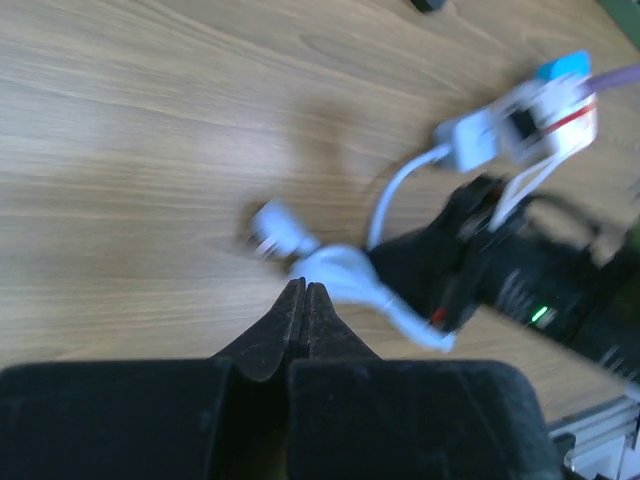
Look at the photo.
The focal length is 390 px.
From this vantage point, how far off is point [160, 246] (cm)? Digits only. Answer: 25.0
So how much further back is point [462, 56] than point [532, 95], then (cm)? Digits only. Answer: 16.0
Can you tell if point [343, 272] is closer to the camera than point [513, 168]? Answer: yes
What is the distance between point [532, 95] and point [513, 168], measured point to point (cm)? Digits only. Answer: 24.6
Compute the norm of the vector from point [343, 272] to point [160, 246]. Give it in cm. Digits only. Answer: 12.6
